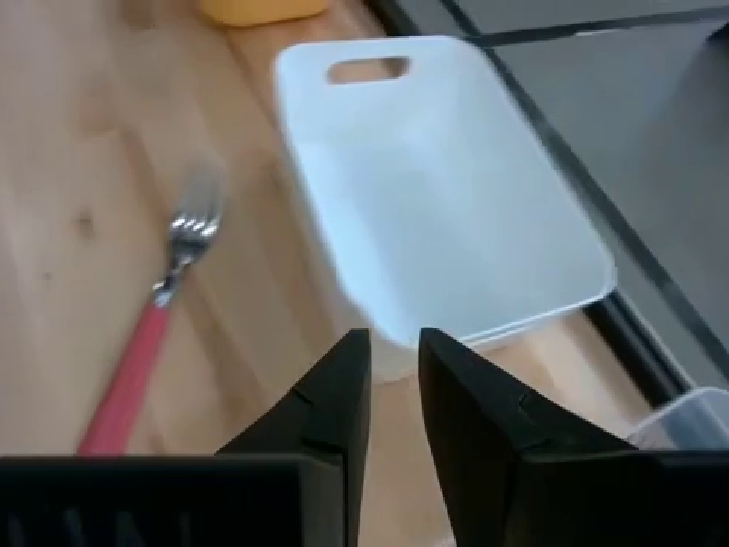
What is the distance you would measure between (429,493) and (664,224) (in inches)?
66.40

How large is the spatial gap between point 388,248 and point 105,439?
19.2cm

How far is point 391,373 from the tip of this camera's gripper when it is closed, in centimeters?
16.7

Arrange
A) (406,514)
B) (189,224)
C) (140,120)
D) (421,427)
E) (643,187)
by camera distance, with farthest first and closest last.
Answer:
1. (643,187)
2. (140,120)
3. (189,224)
4. (421,427)
5. (406,514)

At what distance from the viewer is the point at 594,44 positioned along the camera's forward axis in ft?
6.718

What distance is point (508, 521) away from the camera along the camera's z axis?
2.51 inches

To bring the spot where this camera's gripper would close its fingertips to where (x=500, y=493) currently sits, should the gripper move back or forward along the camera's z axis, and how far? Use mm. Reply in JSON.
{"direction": "back", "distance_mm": 44}

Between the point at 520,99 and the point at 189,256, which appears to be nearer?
the point at 189,256

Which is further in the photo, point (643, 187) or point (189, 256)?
point (643, 187)

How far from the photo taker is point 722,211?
1712 mm

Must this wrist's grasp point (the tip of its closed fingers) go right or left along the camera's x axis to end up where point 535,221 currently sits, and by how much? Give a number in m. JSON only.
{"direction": "right", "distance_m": 0.091}

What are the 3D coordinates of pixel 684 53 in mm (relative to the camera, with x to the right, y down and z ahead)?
(1413, -969, 2162)

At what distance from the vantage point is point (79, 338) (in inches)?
10.17

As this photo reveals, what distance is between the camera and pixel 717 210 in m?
1.711

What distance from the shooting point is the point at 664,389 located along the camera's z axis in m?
0.305

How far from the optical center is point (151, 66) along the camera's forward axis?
36.0 cm

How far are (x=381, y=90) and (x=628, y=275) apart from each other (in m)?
1.393

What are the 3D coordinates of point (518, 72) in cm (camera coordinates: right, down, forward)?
(58.1, -75.9, 184.8)

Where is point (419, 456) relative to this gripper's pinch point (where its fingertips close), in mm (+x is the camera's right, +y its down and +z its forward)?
(21, 82, 160)

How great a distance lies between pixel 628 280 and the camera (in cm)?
147.6

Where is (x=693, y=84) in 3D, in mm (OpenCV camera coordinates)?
(1384, -796, 2062)

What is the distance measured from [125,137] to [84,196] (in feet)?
0.174

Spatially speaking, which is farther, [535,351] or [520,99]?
[520,99]

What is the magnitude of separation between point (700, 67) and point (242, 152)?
250.8 cm

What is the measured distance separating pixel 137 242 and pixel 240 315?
0.254 feet

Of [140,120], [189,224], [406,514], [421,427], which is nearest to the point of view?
[406,514]

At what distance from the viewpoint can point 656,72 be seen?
2.045m
